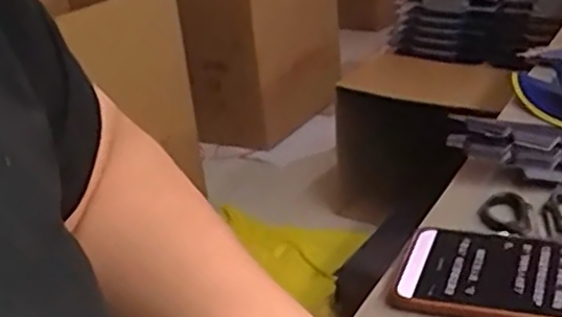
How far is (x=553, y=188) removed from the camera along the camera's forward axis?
53.0 cm

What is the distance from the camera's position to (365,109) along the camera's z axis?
207.1 cm

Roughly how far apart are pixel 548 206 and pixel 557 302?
128 mm

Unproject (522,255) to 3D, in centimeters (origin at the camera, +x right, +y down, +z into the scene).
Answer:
(14.6, 5.8, 43.0)

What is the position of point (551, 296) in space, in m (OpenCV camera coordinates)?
(0.150, 0.076, 0.395)

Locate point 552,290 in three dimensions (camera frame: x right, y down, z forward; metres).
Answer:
(0.152, 0.074, 0.400)

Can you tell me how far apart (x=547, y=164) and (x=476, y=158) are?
0.183 ft

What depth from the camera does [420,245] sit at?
46.0 centimetres

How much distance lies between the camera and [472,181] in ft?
1.847

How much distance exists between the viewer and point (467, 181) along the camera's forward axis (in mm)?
564

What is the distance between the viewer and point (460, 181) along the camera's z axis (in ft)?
1.852

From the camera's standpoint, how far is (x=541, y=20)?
1.994 metres

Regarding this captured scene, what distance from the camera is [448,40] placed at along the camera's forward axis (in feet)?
7.274

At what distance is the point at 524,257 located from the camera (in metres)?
0.427

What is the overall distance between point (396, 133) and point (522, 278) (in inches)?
62.21
